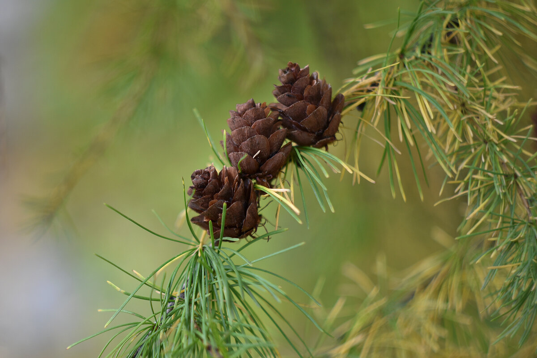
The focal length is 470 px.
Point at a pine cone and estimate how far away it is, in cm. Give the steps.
Pixel: (257, 142)
Opposite edges: (246, 103), (268, 185)
Apparent size = sqrt((268 - 246)**2 + (185 - 103)**2) = 85 px
Physical size ~ 2.6 cm
Distance from the camera = focal length * physical size / apparent size = 470 * 2.6 / 85 = 14.4 cm
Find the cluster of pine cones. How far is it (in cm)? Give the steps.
Pixel: (263, 149)
Opposite edges: (201, 225), (321, 80)
Apparent size = sqrt((321 - 201)**2 + (225 - 80)**2) = 188 px
Physical size ~ 5.7 cm
Distance from the camera = focal length * physical size / apparent size = 470 * 5.7 / 188 = 14.2 cm
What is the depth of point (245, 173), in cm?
14.2
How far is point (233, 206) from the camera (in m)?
0.134
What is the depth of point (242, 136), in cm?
14.2
